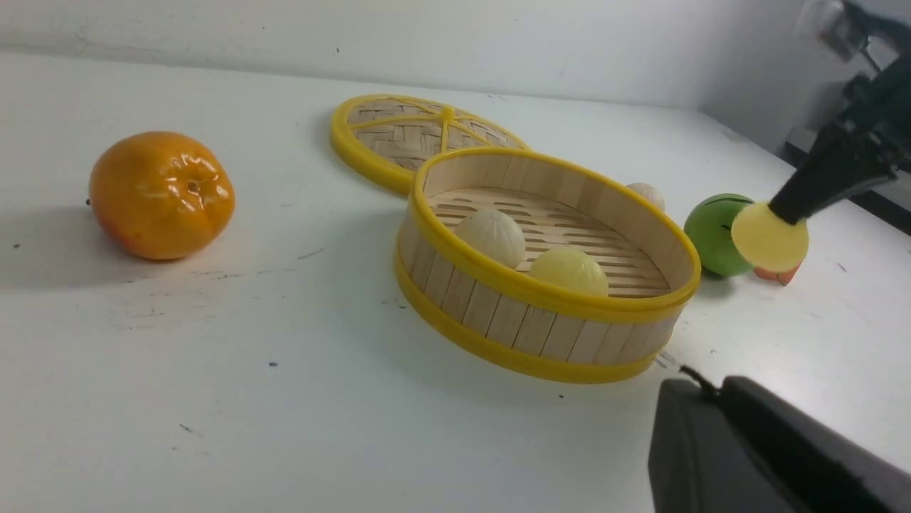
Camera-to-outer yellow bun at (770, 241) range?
~47.8cm
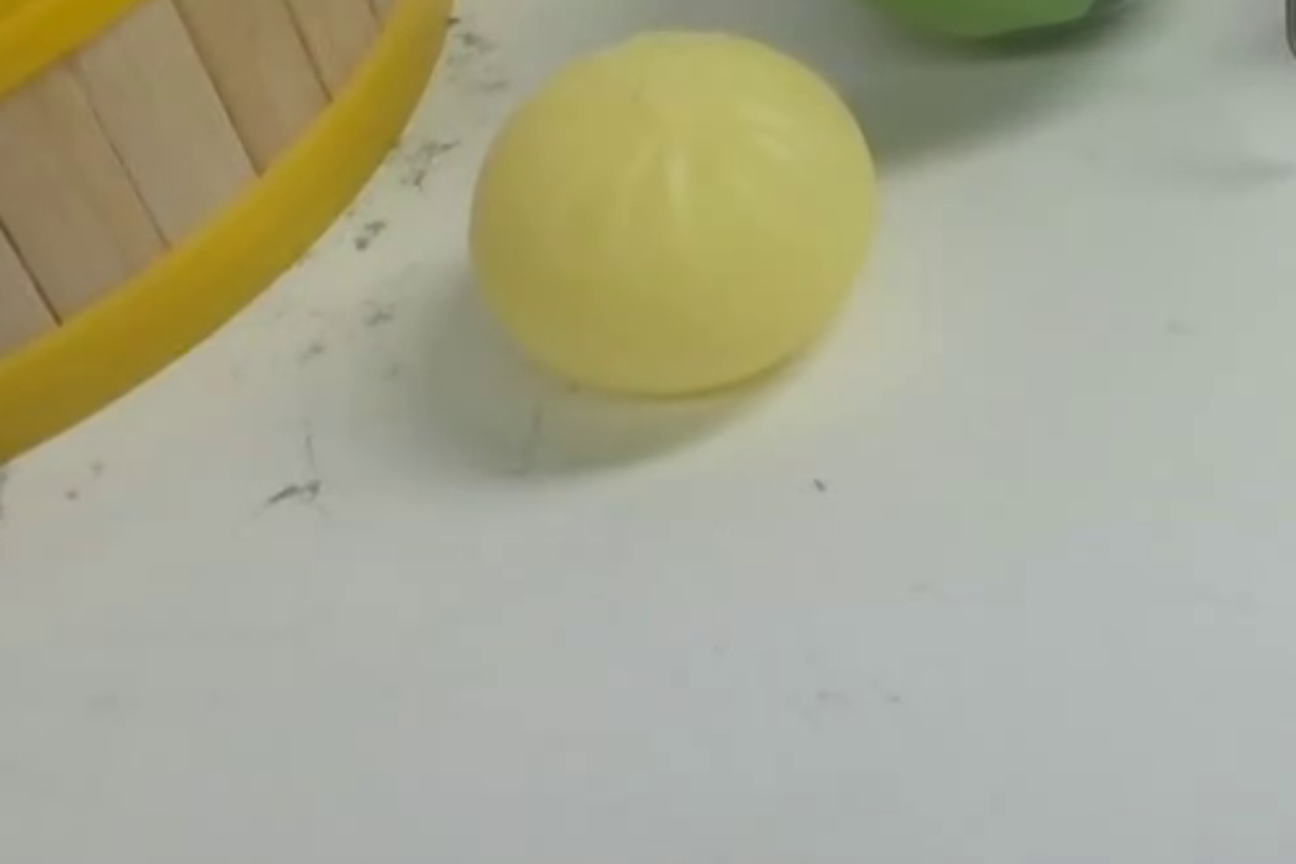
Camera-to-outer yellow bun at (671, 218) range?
~30.9cm
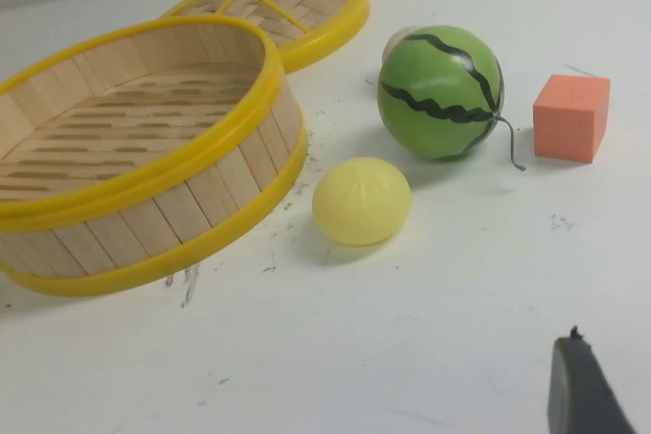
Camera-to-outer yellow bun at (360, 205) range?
~31.0cm
